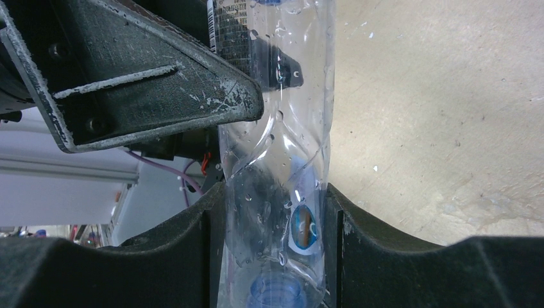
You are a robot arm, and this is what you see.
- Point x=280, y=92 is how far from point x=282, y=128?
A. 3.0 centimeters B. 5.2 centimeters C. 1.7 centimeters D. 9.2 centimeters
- C
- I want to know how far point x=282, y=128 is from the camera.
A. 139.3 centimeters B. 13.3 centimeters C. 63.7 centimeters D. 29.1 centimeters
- B
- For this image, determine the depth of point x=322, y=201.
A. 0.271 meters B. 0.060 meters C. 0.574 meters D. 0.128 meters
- D
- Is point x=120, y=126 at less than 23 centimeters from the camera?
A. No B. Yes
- B
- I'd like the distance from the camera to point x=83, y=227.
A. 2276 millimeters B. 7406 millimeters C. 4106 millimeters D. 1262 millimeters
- D
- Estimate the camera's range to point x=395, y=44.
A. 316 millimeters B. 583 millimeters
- A
